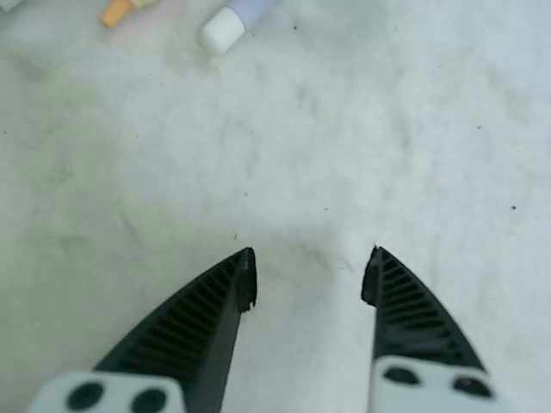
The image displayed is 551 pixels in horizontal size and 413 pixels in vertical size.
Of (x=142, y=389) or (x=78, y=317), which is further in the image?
(x=78, y=317)

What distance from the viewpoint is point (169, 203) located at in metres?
0.159

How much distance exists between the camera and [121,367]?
0.270 feet

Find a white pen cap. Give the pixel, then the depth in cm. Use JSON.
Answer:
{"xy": [224, 30], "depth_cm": 16.3}

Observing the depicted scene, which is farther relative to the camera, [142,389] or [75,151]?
[75,151]

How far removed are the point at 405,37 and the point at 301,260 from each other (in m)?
0.112

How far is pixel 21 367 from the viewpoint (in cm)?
14.5

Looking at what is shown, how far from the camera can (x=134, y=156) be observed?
161 mm

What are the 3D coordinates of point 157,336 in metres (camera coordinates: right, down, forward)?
(-0.030, 0.031, 0.093)

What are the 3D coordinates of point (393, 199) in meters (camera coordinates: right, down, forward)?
(0.048, -0.003, 0.168)

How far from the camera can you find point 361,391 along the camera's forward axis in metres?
0.155

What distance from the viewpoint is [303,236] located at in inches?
6.36

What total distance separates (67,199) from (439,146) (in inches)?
6.24

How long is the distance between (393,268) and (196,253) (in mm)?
78

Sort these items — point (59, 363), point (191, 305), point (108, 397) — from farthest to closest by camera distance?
1. point (59, 363)
2. point (191, 305)
3. point (108, 397)

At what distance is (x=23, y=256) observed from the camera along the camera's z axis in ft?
0.497

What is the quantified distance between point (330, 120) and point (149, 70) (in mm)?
80

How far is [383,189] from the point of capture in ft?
0.551
